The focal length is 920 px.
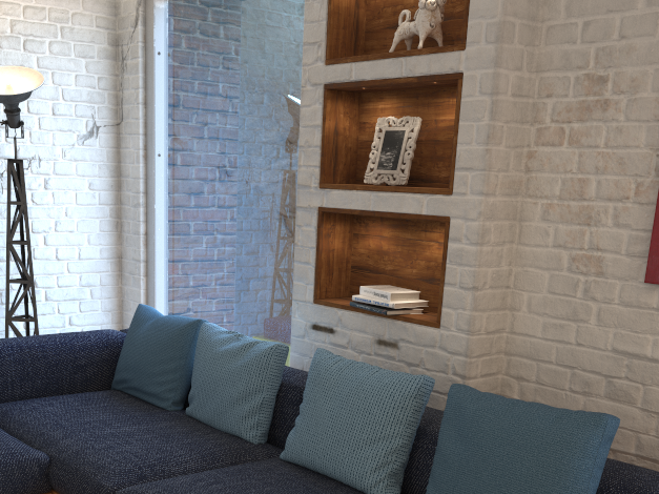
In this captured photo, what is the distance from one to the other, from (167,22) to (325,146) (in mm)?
1743

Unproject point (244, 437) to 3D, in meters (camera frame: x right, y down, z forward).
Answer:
(-0.31, 0.70, 3.35)

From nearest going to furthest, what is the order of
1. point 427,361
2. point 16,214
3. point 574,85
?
point 574,85, point 427,361, point 16,214

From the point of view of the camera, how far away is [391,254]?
3623 millimetres

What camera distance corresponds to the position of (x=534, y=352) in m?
3.11

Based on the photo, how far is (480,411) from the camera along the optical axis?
2.55 m

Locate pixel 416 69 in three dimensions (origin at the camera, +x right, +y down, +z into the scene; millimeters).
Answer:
(284, -567, 3291)

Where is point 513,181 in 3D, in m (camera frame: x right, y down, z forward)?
(0.59, -0.20, 3.14)

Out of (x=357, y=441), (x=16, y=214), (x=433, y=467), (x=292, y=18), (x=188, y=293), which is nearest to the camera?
(x=433, y=467)

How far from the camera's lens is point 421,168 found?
351 cm

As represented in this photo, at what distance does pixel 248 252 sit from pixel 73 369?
3.36ft

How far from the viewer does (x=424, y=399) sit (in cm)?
284

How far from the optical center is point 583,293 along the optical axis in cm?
297

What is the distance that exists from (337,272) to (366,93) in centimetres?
68

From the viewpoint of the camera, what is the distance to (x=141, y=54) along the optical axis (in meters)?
5.06

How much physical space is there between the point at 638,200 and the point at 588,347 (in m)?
0.46

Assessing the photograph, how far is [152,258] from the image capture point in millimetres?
5089

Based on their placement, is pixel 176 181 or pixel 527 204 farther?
pixel 176 181

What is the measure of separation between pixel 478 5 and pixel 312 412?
1.35 meters

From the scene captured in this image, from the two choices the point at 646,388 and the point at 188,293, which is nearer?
the point at 646,388

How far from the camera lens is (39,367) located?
3.93 metres

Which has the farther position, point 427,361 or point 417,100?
point 417,100

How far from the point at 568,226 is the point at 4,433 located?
215cm
